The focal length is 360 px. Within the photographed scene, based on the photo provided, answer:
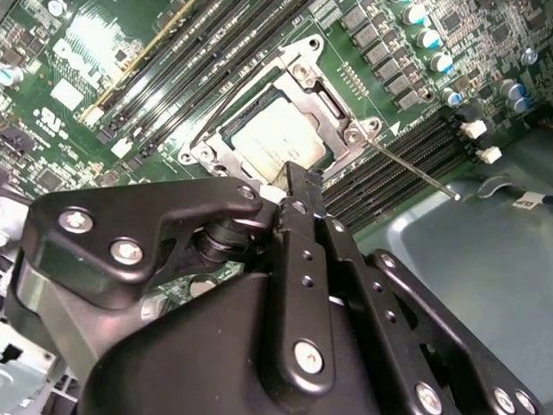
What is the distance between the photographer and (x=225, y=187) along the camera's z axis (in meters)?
0.110

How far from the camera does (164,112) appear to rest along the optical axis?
7.51 inches

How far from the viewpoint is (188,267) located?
0.345 ft

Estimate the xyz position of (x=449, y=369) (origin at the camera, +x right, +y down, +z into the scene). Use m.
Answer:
(0.046, 0.043, 0.094)

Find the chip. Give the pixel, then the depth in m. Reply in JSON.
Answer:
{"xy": [277, 133], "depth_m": 0.193}

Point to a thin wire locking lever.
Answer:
(414, 168)

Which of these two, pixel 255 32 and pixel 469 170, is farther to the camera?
pixel 469 170

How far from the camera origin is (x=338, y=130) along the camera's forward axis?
19.9 centimetres

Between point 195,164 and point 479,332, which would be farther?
point 195,164

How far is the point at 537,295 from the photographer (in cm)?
15.2

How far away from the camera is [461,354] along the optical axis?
93 millimetres

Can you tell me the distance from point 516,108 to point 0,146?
0.289 m

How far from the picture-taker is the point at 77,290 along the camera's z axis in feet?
0.215

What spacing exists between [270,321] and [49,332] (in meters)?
0.043

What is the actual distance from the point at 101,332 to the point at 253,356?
0.028m

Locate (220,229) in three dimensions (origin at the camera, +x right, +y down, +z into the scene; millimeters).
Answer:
(-17, 7, 108)

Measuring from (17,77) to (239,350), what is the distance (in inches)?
7.62

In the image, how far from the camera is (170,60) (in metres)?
0.176
